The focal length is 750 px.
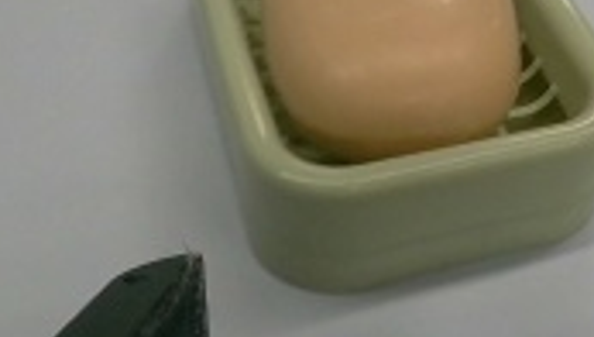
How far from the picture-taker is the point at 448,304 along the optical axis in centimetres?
16.1

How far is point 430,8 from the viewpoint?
15.9 centimetres

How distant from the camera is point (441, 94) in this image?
0.503 feet

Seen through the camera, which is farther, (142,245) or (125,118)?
(125,118)

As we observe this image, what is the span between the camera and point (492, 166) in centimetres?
14.8

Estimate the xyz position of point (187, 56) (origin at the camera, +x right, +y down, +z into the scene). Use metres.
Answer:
(-0.030, -0.031, 0.220)

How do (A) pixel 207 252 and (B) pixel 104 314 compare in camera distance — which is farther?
(A) pixel 207 252

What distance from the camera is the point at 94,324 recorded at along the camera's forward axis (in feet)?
0.270

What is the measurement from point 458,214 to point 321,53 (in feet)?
0.144

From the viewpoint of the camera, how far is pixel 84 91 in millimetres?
213

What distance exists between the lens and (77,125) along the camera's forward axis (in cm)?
20.4

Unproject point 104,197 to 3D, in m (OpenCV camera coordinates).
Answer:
(-0.046, 0.008, 0.187)

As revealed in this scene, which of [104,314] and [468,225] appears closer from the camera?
[104,314]

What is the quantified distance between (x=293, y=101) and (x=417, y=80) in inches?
1.06

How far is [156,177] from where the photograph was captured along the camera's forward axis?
0.191 meters

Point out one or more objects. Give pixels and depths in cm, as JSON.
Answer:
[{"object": "pale green soap dish", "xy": [430, 211], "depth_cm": 15.2}]

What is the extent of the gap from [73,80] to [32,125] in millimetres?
18
